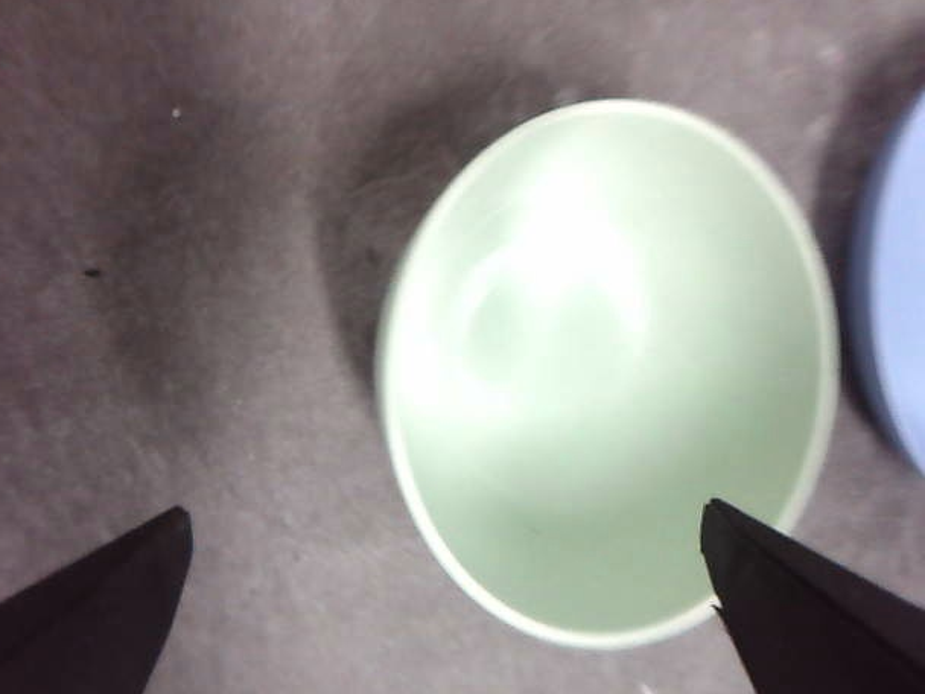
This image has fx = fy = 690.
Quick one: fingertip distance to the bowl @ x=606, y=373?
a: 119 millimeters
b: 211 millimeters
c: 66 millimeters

a: 119 millimeters

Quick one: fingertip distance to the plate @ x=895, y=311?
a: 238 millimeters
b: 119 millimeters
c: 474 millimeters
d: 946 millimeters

a: 238 millimeters

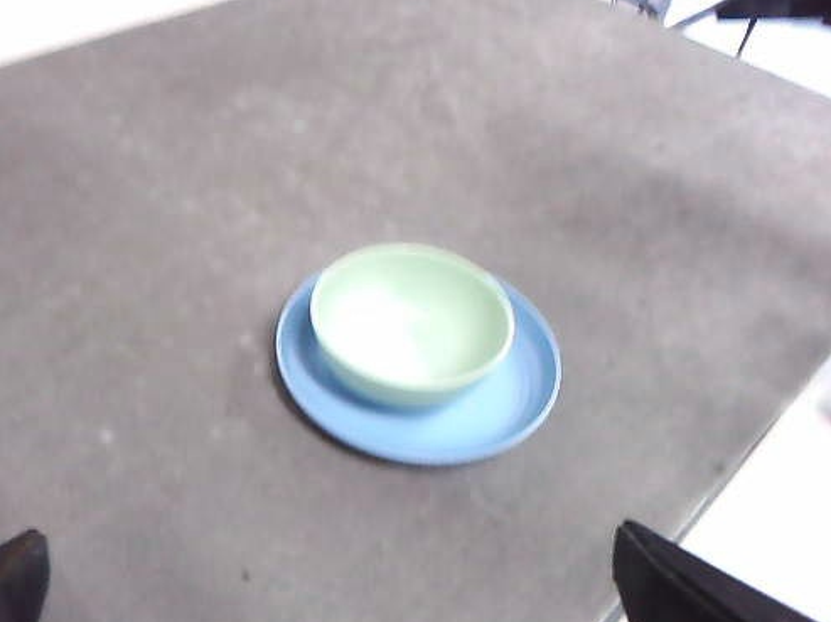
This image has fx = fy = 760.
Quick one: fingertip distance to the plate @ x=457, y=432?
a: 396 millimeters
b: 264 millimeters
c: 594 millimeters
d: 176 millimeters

a: 396 millimeters

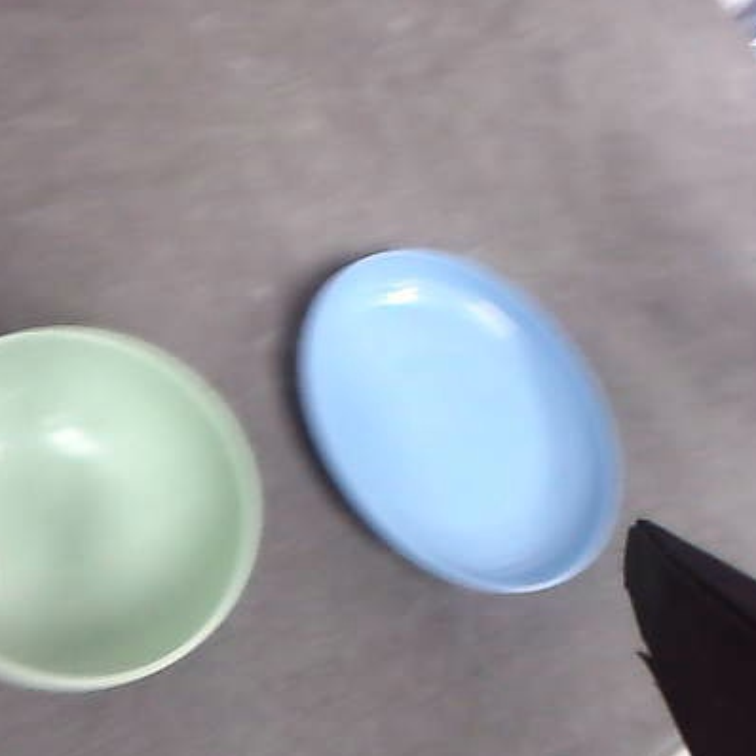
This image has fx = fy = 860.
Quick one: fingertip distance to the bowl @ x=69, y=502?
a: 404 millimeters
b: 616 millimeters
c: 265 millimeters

c: 265 millimeters

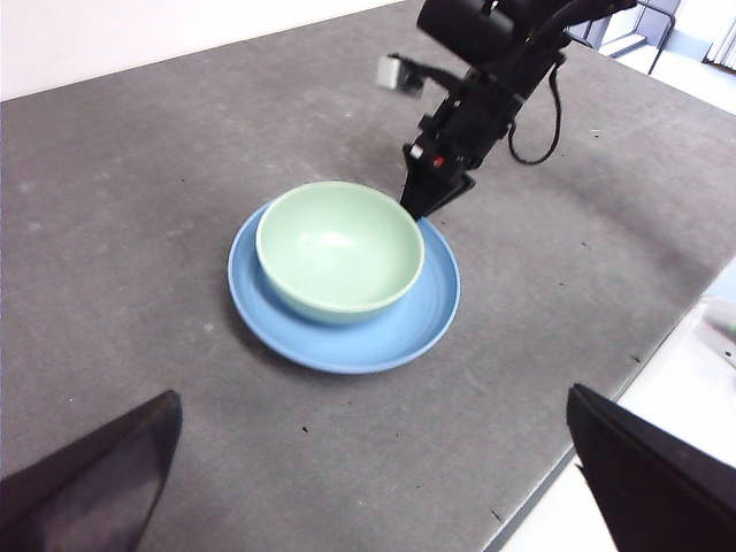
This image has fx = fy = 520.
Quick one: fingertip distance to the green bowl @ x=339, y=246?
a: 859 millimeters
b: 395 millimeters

b: 395 millimeters

